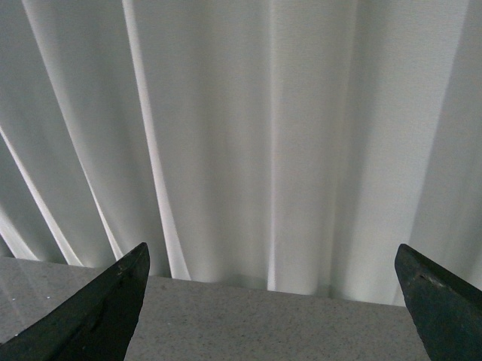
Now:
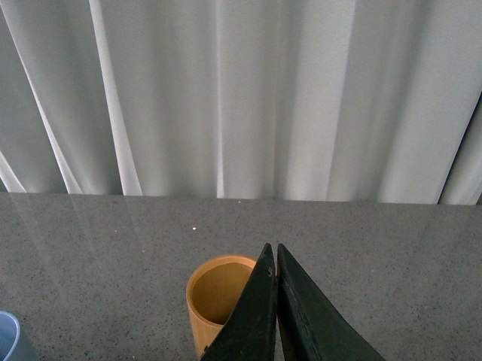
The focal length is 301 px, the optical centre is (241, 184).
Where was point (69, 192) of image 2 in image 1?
hidden
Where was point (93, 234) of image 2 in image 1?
[139, 330]
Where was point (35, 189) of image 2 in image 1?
[91, 265]
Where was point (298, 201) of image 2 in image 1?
[359, 302]
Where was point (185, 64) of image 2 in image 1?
[237, 163]
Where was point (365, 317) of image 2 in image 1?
out of view
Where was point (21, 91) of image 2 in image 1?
[80, 181]
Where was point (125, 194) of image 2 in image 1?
[173, 277]
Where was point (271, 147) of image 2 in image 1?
[329, 244]
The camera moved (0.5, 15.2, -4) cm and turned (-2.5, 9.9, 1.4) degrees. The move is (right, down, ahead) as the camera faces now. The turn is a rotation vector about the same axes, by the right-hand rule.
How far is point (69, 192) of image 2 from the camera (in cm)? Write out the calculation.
Match in image 1: hidden, so can't triangulate
Depth by eye ≈ 64.5 cm
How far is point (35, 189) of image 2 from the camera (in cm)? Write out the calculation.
Match in image 1: (91, 265)
Lens distortion: small
Corrected for the turn = (91, 265) rotated by (2.5, -9.9, -1.4) degrees = (24, 264)
Parallax in y = 264 - 189 = 75 px
Pixels from centre = 264 - 184 = 80 px
Depth = (focal length × move down - pixels from centre × move ahead) / parallax = (301 × 15.2 - 80 × (-4)) / 75 = (4575.2 - (-320)) / 75 = 4895.2 / 75 = 65.3 cm
